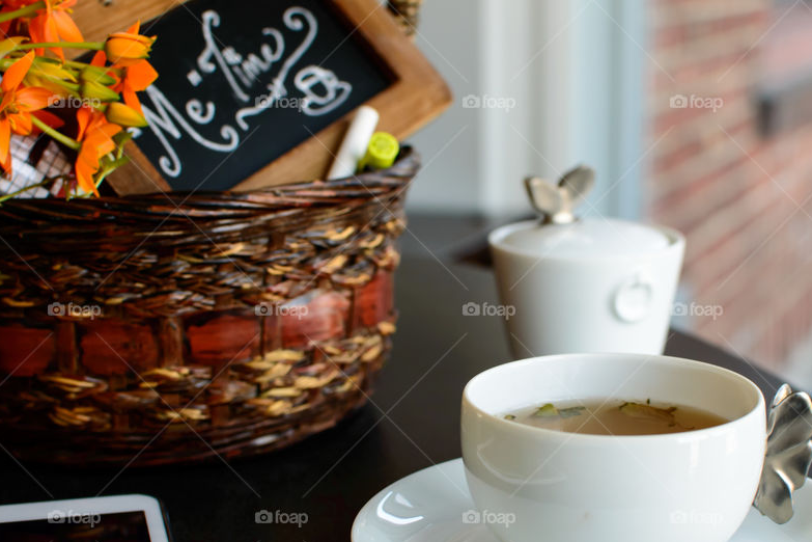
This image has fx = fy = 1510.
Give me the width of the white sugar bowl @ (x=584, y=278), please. About 8.5 cm across.
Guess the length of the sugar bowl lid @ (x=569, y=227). 8.4 cm or so.
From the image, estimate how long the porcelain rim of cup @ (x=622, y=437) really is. Best guess, 9.9 cm.
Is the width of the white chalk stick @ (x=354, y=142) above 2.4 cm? no
